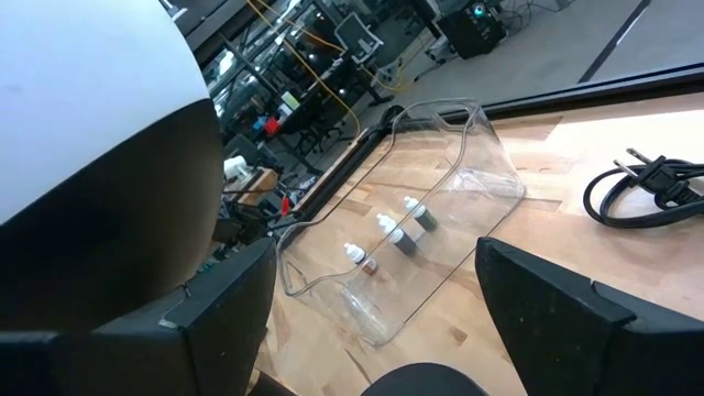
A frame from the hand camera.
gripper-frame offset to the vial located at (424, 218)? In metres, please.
Right 0.074 metres, down 0.115 metres, forward 0.287 metres.
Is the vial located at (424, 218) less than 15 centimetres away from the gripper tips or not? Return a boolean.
False
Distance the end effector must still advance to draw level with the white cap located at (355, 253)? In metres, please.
About 0.296 metres.
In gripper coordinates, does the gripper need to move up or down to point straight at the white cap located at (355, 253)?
Down.
